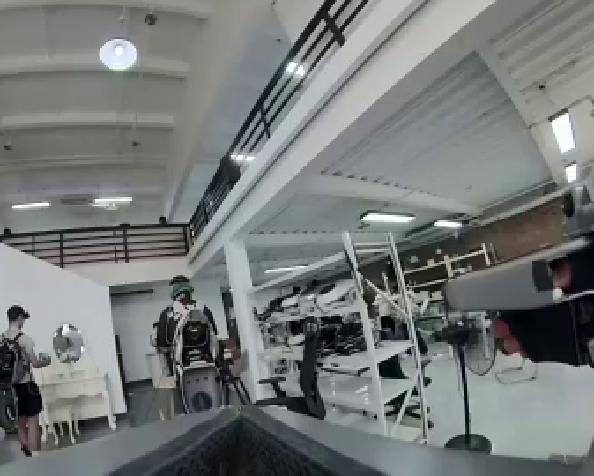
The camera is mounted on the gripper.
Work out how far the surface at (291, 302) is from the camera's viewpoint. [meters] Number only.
2.84

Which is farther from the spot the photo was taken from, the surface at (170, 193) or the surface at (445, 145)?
surface at (170, 193)

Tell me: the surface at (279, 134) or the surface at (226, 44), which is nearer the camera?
surface at (279, 134)

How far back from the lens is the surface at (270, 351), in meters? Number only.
3.10

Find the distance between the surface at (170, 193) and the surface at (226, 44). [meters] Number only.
4.84

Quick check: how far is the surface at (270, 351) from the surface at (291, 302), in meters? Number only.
0.80

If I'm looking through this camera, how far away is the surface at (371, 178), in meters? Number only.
3.54

